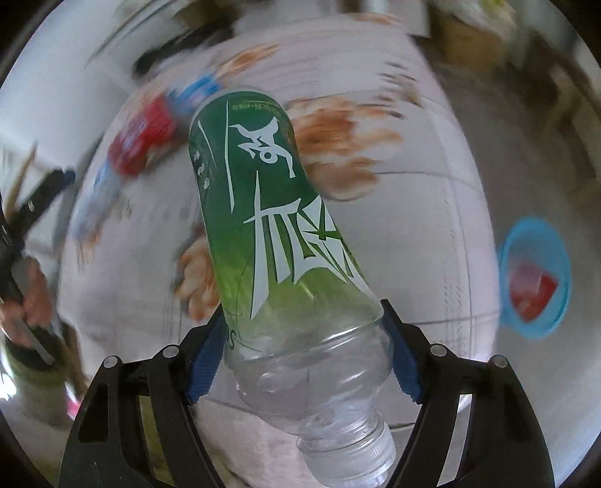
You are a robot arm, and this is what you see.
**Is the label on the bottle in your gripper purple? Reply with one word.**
No

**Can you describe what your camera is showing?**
A black gripper with blue pads is holding an upside-down plastic bottle with a green label above a light, flower-patterned surface, with another bottle and a blue container farther back.

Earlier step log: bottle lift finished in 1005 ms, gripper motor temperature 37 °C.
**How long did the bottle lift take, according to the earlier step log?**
The bottle lift took 1005 ms.

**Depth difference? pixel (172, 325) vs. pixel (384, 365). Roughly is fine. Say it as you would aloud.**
sixty-three millimetres

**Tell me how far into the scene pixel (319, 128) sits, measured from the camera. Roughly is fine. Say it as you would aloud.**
one hundred sixty-six millimetres

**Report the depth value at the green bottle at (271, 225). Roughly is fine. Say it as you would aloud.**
ninety-nine millimetres

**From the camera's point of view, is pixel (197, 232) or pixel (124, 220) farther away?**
pixel (124, 220)

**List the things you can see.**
Green-labelled bottle, gripper jaws, another bottle, patterned surface, blue container, a hand

